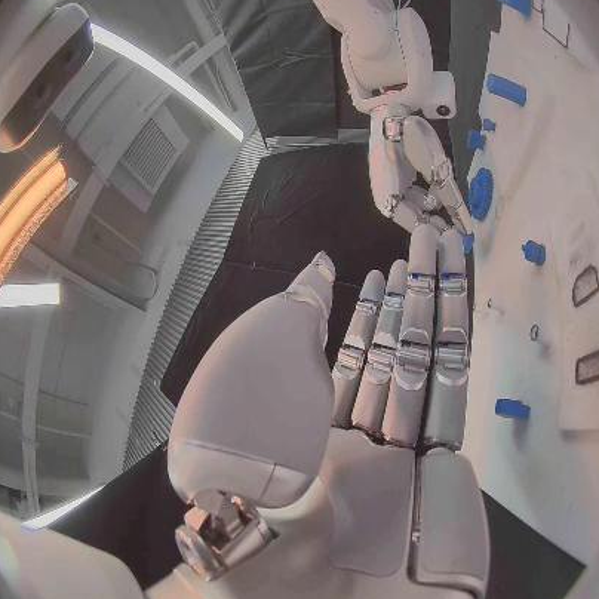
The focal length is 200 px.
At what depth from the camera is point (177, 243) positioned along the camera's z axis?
1553 mm

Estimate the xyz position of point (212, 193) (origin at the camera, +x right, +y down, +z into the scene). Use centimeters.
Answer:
(-75.7, -74.2, 158.9)

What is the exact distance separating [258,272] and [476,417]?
39.72 inches

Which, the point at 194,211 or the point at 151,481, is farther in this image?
the point at 194,211

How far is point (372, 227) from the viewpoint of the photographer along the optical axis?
32.18 inches

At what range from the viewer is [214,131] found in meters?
2.021

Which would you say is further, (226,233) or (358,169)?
(226,233)

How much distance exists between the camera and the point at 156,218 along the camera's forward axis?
69.02 inches

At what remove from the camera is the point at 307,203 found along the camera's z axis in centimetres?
102.2

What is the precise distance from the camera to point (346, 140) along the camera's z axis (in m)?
1.054

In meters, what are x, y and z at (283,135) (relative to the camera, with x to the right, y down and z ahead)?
(-0.113, -0.891, 1.210)

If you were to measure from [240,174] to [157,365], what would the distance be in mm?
1337

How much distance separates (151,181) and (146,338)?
1.244 meters

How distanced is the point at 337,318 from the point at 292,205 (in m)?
0.586

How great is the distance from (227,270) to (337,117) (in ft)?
3.182

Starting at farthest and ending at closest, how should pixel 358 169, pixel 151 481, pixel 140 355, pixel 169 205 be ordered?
1. pixel 169 205
2. pixel 140 355
3. pixel 358 169
4. pixel 151 481

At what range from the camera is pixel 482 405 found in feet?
0.472

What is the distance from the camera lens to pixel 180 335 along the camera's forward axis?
122.0 centimetres

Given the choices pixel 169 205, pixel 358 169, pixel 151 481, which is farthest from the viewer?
pixel 169 205

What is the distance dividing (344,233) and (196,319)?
3.090ft

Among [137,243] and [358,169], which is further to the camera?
[137,243]

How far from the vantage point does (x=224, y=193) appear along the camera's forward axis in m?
1.507

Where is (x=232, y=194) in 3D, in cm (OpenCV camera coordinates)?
(-52.6, -65.2, 145.2)
